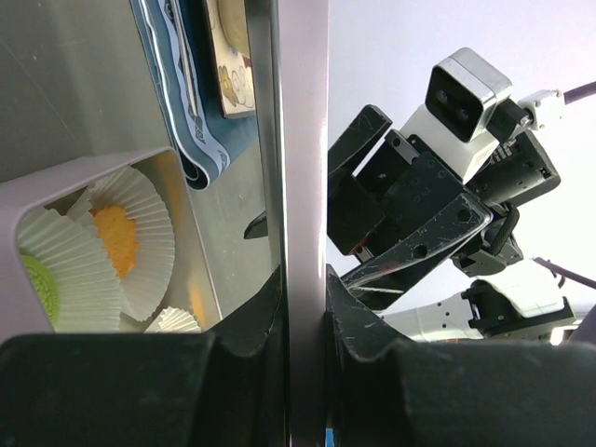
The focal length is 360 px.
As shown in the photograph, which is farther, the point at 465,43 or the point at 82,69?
the point at 465,43

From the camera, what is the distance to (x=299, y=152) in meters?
0.083

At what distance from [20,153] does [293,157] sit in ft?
0.481

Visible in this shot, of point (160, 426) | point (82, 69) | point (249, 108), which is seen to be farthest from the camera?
point (249, 108)

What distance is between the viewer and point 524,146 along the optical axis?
0.266m

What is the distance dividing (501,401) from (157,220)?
8.23 inches

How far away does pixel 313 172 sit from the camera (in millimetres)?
84

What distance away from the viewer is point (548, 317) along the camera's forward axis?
1.565 ft

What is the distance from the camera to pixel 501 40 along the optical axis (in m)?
0.695

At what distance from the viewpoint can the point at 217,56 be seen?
392 millimetres

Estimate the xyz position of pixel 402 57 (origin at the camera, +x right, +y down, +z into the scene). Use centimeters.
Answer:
(20.1, -33.6, 72.8)

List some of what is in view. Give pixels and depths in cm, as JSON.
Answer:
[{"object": "green cookie", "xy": [47, 291], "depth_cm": 15.0}, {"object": "orange cookie", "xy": [117, 237], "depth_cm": 19.1}, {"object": "lid", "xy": [306, 140], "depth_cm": 8.2}]

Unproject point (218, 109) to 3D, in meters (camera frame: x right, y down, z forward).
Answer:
(-0.094, -0.128, 0.405)

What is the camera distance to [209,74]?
15.11 inches

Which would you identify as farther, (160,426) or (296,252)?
(296,252)

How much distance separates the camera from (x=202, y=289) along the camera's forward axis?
0.776 feet

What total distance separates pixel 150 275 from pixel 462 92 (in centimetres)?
20.8

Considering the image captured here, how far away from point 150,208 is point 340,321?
0.523 feet
